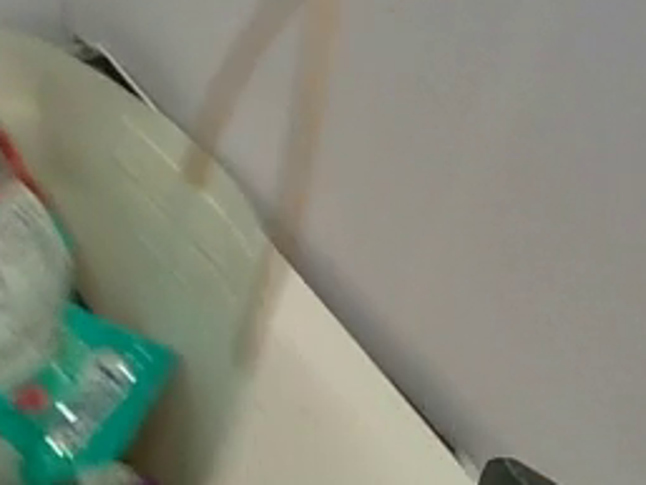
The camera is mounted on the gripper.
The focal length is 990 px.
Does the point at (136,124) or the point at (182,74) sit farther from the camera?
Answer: The point at (182,74), by depth.
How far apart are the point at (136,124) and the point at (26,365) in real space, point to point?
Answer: About 91 mm apart.
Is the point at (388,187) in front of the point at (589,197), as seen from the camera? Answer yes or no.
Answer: no
